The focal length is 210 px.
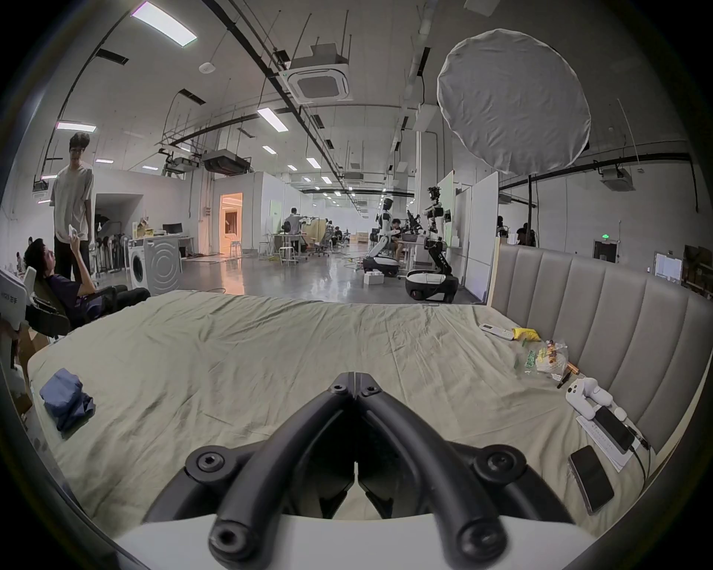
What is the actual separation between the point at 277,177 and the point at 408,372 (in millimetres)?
8551

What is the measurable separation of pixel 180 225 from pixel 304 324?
751.0 centimetres

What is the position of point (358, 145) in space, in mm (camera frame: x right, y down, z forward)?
(76, -5125, 6658)

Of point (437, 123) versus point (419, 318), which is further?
point (437, 123)

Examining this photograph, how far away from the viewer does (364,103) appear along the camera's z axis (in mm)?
4741

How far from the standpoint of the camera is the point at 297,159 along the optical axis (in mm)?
6742

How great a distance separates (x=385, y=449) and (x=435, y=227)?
2776 millimetres

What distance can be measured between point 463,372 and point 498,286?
676 millimetres

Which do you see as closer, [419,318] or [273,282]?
[419,318]

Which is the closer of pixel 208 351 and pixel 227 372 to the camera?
pixel 227 372

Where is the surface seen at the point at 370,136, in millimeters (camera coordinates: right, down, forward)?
(469, -5128, 6112)

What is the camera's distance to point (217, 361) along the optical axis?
1.522 feet

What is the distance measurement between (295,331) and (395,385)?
0.397 metres

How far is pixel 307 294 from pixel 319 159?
6.055 meters

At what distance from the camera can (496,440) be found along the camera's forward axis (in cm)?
26.4

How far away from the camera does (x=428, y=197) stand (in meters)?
5.306

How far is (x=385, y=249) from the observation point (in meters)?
4.409

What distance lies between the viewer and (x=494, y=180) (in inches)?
82.77

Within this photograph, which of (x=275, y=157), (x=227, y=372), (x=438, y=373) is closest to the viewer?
(x=227, y=372)

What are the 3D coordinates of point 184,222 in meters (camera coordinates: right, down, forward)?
(-5.893, -2.156, 5.409)

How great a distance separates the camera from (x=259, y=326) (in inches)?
27.64

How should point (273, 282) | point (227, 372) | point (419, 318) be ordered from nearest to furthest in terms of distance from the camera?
point (227, 372), point (419, 318), point (273, 282)

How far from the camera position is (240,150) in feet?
18.229
